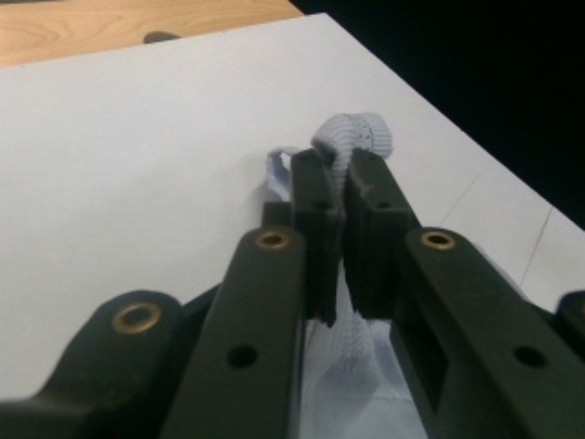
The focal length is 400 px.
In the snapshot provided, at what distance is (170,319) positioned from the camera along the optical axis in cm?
6.4

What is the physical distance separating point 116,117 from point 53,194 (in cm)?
8.2

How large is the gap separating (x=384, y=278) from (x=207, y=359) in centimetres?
4.9

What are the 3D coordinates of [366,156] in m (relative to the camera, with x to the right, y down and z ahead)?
(0.021, -0.018, 0.114)

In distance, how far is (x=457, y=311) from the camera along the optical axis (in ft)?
0.197

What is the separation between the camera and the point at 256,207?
11.72 inches

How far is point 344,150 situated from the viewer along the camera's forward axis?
11.9 cm

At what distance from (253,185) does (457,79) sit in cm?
90.6

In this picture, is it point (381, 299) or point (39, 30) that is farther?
point (39, 30)

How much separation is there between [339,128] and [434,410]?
0.269 feet

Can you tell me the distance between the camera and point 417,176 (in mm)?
402

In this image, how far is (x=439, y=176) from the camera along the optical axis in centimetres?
41.9

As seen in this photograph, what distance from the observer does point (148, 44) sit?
361 millimetres

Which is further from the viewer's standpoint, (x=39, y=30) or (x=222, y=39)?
(x=222, y=39)

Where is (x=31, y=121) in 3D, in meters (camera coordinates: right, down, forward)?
(-0.172, -0.065, 0.265)

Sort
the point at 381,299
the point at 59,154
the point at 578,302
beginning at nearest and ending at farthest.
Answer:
the point at 578,302, the point at 381,299, the point at 59,154

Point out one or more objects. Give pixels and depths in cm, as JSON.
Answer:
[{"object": "wooden strip", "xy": [55, 37], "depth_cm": 35.1}, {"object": "ribbed strap", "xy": [353, 138], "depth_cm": 12.2}]

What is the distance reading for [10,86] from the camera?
275mm
